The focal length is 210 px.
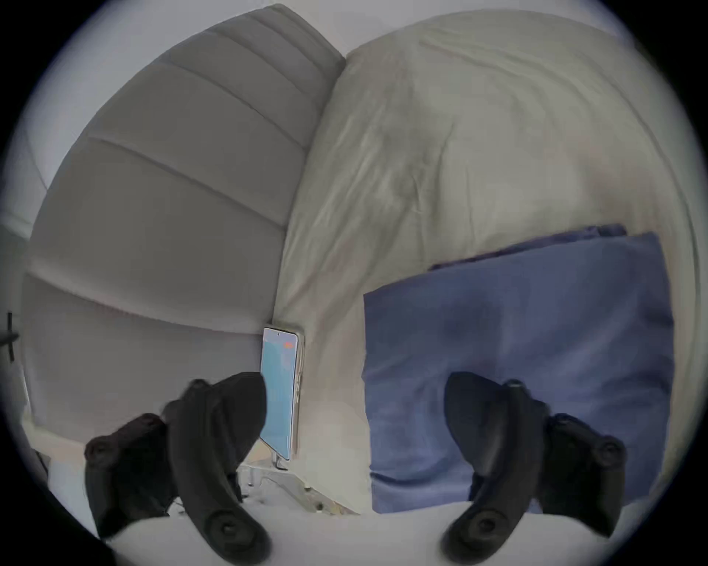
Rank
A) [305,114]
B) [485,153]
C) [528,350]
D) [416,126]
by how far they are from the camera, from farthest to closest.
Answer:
[305,114] → [416,126] → [485,153] → [528,350]

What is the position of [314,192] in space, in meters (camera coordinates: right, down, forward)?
(-0.066, -0.152, 0.326)

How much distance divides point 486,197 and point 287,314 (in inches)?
11.62

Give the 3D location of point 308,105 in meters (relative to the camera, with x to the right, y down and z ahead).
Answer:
(-0.085, -0.336, 0.295)

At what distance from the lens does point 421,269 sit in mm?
190

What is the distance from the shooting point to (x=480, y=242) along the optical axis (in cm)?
15.9

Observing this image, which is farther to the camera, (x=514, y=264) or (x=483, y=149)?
(x=483, y=149)

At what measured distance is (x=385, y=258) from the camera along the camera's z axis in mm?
217

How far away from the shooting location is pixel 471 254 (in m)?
0.162

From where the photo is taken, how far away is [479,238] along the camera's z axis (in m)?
0.160

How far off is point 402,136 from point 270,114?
20.7 centimetres

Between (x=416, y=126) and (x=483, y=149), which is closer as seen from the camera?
(x=483, y=149)

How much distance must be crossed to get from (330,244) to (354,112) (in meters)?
0.308

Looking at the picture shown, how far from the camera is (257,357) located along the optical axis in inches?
12.12

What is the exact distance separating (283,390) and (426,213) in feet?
0.965

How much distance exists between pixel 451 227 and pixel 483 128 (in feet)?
0.469

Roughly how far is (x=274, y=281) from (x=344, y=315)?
0.500 feet

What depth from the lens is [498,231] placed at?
150 millimetres

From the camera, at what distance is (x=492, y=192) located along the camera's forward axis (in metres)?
0.158

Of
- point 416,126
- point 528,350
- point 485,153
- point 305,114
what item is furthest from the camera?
point 305,114

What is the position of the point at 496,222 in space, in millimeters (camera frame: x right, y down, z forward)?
(125, -54, 152)

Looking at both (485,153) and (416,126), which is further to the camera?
(416,126)

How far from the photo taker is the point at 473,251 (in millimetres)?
161
